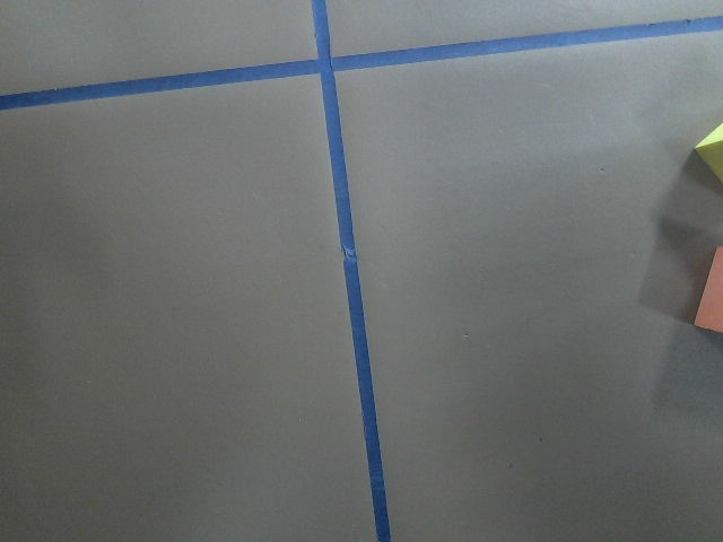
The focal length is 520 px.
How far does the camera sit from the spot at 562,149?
Approx. 378 mm.
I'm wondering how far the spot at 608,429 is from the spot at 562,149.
Approx. 208 mm.
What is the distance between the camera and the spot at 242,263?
Approx. 374 mm.
